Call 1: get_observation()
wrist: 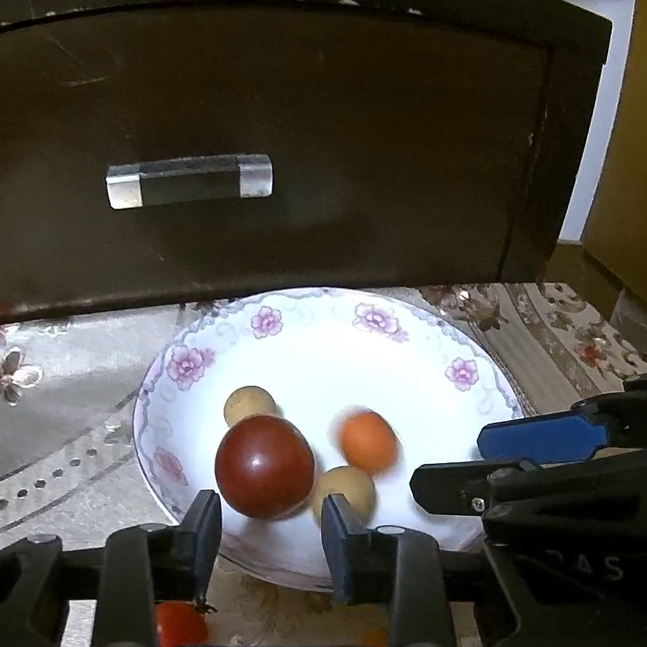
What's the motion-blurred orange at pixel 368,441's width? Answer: approx. 2.6 cm
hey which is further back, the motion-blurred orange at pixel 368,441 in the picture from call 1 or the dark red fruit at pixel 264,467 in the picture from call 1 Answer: the motion-blurred orange
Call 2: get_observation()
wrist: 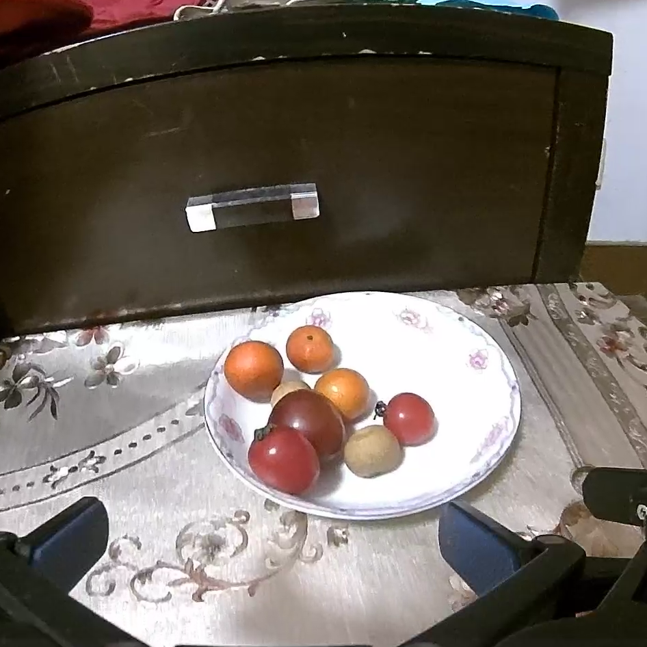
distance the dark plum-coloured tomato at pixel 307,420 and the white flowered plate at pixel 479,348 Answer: approx. 12.4 cm
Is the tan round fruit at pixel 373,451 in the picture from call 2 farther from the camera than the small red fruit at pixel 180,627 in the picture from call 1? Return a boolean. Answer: true
